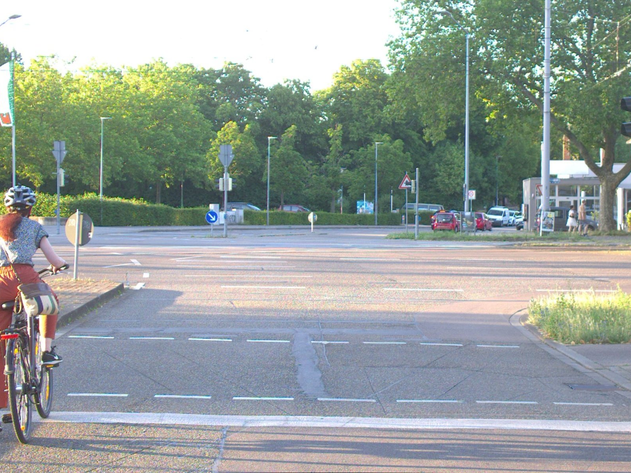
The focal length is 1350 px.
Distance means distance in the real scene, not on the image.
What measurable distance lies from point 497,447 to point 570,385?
159 inches

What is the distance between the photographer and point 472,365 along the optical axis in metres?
14.3

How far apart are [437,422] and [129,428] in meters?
2.35

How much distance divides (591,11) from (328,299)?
4809 centimetres

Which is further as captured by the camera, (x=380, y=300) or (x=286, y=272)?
(x=286, y=272)

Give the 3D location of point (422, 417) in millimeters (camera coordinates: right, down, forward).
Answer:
(835, 1410, 10581)

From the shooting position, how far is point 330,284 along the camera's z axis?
85.0ft

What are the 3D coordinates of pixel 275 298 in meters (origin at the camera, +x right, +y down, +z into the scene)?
(-0.66, 1.05, 22.74)

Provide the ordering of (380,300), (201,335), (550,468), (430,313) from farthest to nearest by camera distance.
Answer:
(380,300) → (430,313) → (201,335) → (550,468)

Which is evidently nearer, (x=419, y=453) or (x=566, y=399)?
(x=419, y=453)

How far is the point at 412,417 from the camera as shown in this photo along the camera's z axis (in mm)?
10616

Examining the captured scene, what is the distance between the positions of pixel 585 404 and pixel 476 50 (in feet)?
184

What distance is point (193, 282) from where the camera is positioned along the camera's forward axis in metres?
26.2

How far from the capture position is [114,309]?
1967cm

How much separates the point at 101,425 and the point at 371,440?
6.52ft

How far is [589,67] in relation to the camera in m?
73.1

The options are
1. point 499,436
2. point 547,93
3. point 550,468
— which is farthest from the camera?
point 547,93

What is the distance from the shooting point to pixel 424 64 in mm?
66673

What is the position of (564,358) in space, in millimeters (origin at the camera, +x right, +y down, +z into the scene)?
(2837, 1385, 15352)

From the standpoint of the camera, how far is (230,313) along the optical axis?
1949 centimetres

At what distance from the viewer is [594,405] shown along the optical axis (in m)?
11.7

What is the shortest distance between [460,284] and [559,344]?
32.7 ft

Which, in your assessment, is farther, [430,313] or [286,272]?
[286,272]
